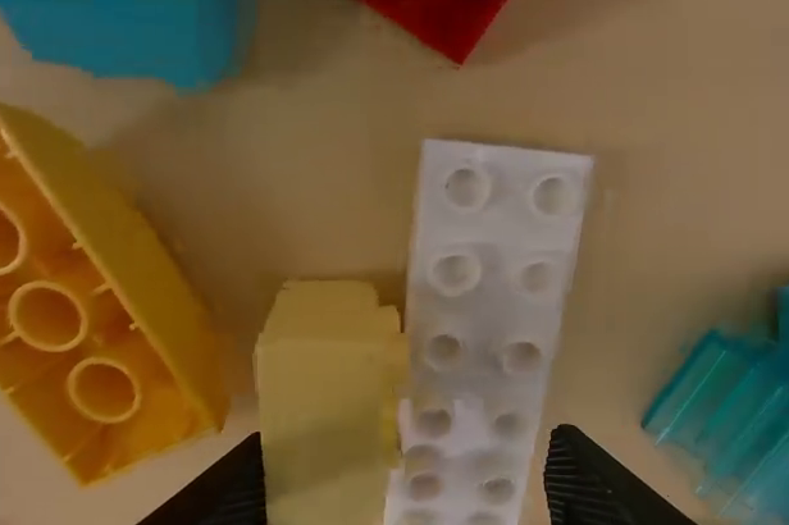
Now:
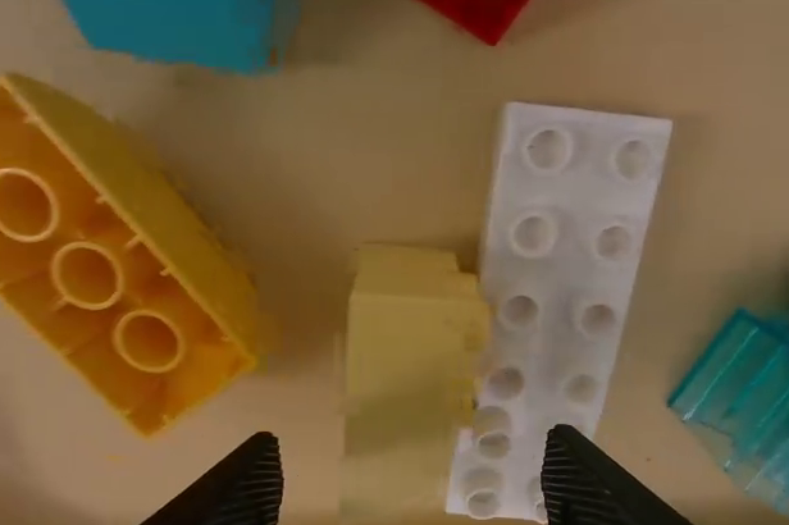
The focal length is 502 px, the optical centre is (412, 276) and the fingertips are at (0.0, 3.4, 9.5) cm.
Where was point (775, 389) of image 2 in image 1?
[745, 413]
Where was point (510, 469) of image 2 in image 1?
[445, 508]
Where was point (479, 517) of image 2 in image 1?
out of view
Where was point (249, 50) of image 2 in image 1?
[199, 67]
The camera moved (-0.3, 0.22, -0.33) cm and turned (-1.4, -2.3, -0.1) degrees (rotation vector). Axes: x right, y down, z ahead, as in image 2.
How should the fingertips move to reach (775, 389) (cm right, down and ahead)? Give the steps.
In image 1: (745, 413)
Lens distortion: small
Corrected for the turn = (745, 413) rotated by (1.4, 2.3, 0.1) degrees = (772, 404)
Parallax in y = 404 - 389 = 15 px
Pixels from centre = 404 - 276 = 128 px
Depth = (focal length × move down - pixels from centre × move ahead) / parallax = (502 × 0.22 - 128 × (-0.33)) / 15 = (110.44 - (-42.24)) / 15 = 152.68 / 15 = 10.2 cm
Right of the camera = (x - centre x) × depth / focal length = (775 - 412) × 10.2 / 502 = 7.4 cm
Down from the camera = (y - centre y) × depth / focal length = (389 - 276) × 10.2 / 502 = 2.3 cm
Offset = (right, down, depth) - fingertips = (7.4, 2.3, 10.2) - (0.0, 3.4, 9.5) = (7.4, -1.1, 0.7) cm
Is that point where the fingertips would close? no
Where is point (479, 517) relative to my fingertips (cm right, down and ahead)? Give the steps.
In image 1: out of view, so can't triangulate
Estimated depth ≈ 12.5 cm
Right of the camera = (x - centre x) × depth / focal length = (479 - 412) × 12.5 / 502 = 1.7 cm
Down from the camera = (y - centre y) × depth / focal length = (517 - 276) × 12.5 / 502 = 6.0 cm
Offset = (right, down, depth) - fingertips = (1.7, 6.0, 12.5) - (0.0, 3.4, 9.5) = (1.7, 2.6, 3.0) cm
Is that point where the fingertips would close? no
